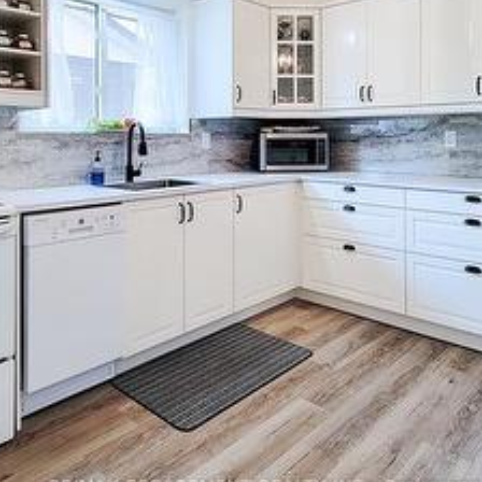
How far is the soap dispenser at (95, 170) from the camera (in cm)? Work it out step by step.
Edge pixels: (98, 150), (95, 185)
True size ≈ 21.4 cm
Size in pixels = √((98 − 95)² + (185 − 150)²) = 35 px
Focal length ≈ 480 px
Depth = focal length × true size / size in pixels = 480 × 21.4 / 35 = 293.5 cm
